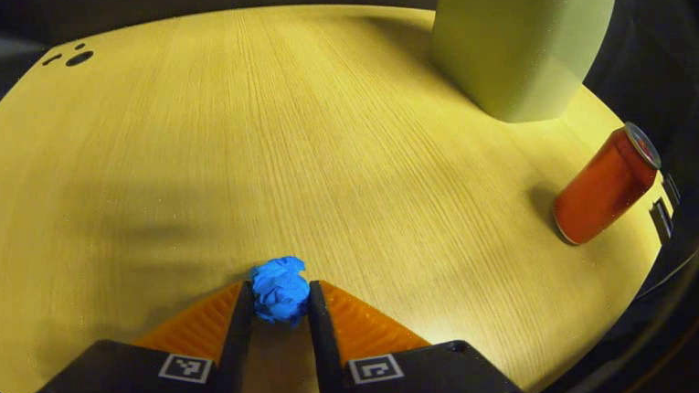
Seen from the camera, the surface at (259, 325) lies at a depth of 0.135 metres.
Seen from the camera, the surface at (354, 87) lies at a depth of 0.301 metres.
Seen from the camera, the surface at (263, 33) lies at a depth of 0.348 metres.
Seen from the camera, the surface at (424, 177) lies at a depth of 0.243 metres.
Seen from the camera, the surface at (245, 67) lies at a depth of 0.290 metres.
